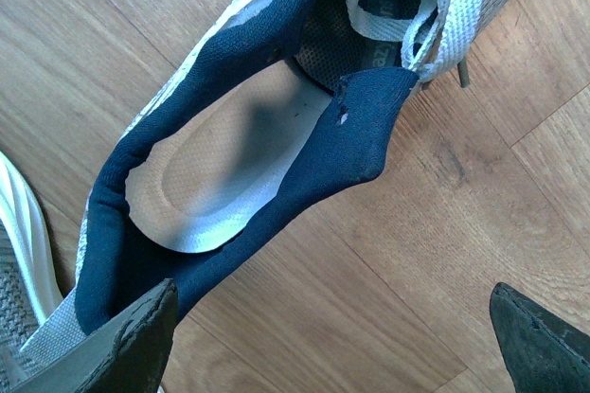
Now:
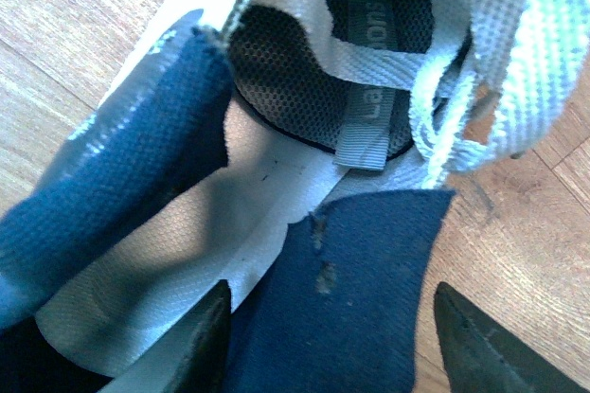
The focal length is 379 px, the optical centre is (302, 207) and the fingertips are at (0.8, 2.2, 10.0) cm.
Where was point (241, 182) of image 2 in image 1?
[278, 116]
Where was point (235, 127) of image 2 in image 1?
[279, 76]
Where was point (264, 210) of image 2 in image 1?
[293, 139]
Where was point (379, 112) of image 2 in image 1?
[384, 63]
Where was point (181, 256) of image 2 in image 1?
[224, 165]
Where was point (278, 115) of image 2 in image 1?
[313, 67]
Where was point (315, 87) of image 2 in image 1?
[343, 49]
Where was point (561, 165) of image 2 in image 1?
[517, 145]
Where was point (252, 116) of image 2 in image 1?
[293, 69]
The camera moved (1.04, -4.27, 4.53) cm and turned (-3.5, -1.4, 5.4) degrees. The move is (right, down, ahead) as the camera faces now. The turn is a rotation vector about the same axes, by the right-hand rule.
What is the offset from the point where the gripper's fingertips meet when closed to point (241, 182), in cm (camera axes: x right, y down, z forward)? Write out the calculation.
Match in image 1: (278, 116)
Lens distortion: small
Corrected for the turn = (278, 116) rotated by (3.5, 1.4, -5.4) degrees = (277, 94)
Parallax in y = 94 − 182 = -88 px
Pixels from centre = 94 − 207 = -113 px
Depth = (focal length × move down − pixels from centre × move ahead) / parallax = (379 × (-4.27) − (-113) × 4.53) / (-88) = (-1618.33 − (-511.89)) / (-88) = -1106.44 / (-88) = 12.6 cm
Right of the camera = (x − centre x) × depth / focal length = (241 − 302) × 12.6 / 379 = -2.0 cm
Down from the camera = (y − centre y) × depth / focal length = (182 − 207) × 12.6 / 379 = -0.8 cm
Offset = (right, down, depth) − fingertips = (-2.0, -0.8, 12.6) − (0.8, 2.2, 10.0) = (-2.8, -3.0, 2.6) cm
If I closed now, would that point be between the fingertips? no
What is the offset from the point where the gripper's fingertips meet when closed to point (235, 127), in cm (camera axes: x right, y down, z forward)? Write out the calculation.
Match in image 1: (279, 76)
Lens distortion: small
Corrected for the turn = (279, 76) rotated by (3.5, 1.4, -5.4) degrees = (274, 52)
Parallax in y = 52 − 127 = -75 px
Pixels from centre = 52 − 207 = -155 px
Depth = (focal length × move down − pixels from centre × move ahead) / parallax = (379 × (-4.27) − (-155) × 4.53) / (-75) = (-1618.33 − (-702.15)) / (-75) = -916.18 / (-75) = 12.2 cm
Right of the camera = (x − centre x) × depth / focal length = (235 − 302) × 12.2 / 379 = -2.2 cm
Down from the camera = (y − centre y) × depth / focal length = (127 − 207) × 12.2 / 379 = -2.6 cm
Offset = (right, down, depth) − fingertips = (-2.2, -2.6, 12.2) − (0.8, 2.2, 10.0) = (-3.0, -4.8, 2.2) cm
If I closed now, would that point be between the fingertips? no
